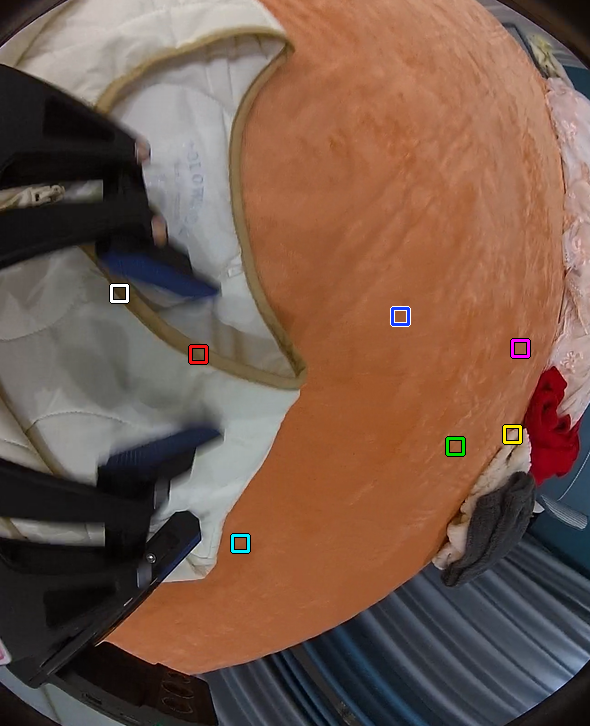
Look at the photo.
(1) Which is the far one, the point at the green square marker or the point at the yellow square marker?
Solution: The point at the yellow square marker, it's more distant.
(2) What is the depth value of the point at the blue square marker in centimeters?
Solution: Looks like 19.0 centimetres.
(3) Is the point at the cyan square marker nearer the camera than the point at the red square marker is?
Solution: No
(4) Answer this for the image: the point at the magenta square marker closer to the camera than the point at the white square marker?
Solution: No
